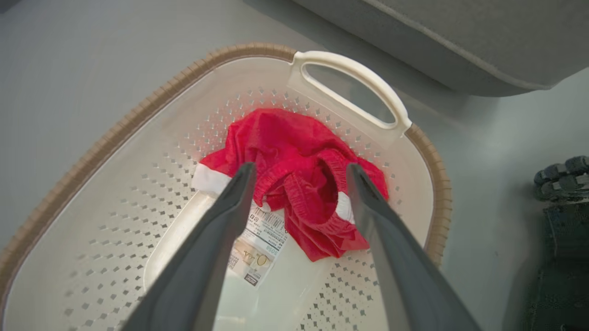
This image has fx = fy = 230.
Query: What's nearer the camera in this picture, the basket at 114,138 or the clothing at 294,169? Tell me briefly.
Result: The basket is nearer the lens.
Query: I'd like the distance from the camera to the spot at 340,231. [cm] Tell me briefly.
Result: 22.2 cm, roughly.
Query: Could you check which is nearer to the camera, the spot at 79,100 or the spot at 241,301? Tell me briefly.
Result: The spot at 241,301 is closer.
Query: please estimate depth for the spot at 227,88
[cm] Tell me briefly.
Result: It's roughly 20.3 cm from the lens.
